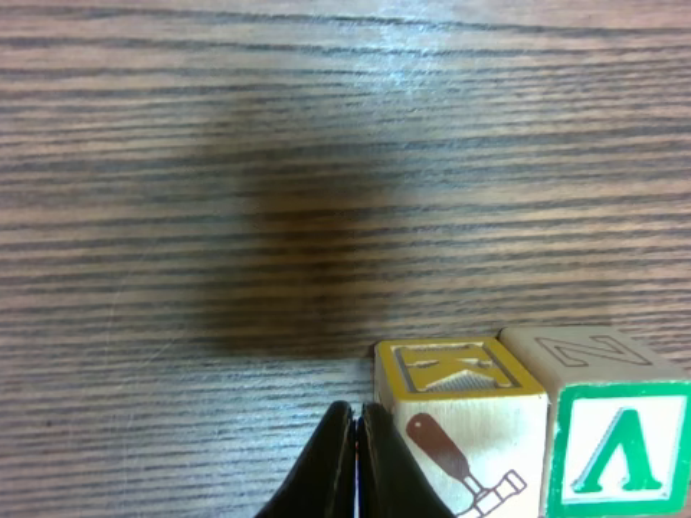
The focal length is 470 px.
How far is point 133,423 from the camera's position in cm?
11.5

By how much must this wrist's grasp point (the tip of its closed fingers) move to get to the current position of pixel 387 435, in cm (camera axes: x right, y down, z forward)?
(0.5, -0.6, -1.9)

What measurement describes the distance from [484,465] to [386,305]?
1.60 inches

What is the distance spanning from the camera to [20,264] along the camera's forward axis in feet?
0.347

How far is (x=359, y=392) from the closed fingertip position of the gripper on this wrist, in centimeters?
2.2

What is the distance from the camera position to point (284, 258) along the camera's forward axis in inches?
4.29

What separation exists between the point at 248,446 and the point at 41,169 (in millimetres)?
81

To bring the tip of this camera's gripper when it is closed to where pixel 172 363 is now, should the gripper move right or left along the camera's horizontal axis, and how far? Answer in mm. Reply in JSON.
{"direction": "left", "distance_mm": 43}

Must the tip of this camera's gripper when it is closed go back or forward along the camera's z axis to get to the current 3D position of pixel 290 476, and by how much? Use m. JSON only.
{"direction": "back", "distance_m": 0.031}

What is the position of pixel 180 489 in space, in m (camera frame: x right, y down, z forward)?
(-0.042, 0.059, 0.120)

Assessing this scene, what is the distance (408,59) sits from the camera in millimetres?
101

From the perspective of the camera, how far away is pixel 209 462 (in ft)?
0.389

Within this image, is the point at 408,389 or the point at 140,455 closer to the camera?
the point at 408,389

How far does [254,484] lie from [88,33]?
0.112m

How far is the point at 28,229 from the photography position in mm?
104

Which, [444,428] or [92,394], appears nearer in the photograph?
[444,428]

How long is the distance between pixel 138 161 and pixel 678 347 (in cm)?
14.1

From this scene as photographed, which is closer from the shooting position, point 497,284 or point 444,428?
point 444,428

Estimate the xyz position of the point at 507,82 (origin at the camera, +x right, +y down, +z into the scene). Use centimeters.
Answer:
(3.6, -3.9, 10.3)

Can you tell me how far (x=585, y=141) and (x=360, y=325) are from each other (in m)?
0.068

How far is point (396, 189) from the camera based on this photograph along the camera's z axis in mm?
107

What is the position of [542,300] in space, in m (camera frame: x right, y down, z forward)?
(0.049, 0.010, 0.114)

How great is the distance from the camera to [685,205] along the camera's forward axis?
111mm

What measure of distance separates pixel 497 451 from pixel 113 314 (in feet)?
0.292

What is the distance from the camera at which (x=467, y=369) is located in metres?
0.099
